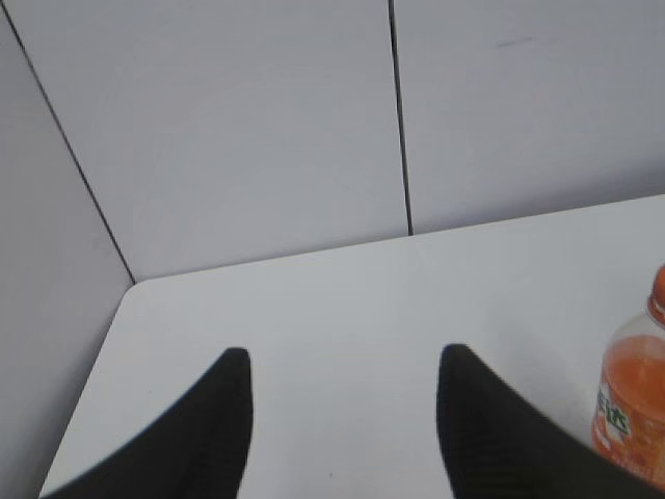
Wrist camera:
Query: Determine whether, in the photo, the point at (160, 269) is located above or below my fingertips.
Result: Above
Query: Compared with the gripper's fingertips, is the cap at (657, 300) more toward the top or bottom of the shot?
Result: Top
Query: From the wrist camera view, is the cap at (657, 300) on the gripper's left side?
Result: No
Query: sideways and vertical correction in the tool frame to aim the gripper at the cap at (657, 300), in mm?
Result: Right: 159 mm, down: 49 mm
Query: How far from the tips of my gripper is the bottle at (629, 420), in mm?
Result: Roughly 234 mm
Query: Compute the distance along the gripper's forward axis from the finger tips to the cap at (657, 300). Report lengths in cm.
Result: Roughly 13.1 cm
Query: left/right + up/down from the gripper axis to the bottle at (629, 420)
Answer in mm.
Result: Right: 157 mm, down: 119 mm
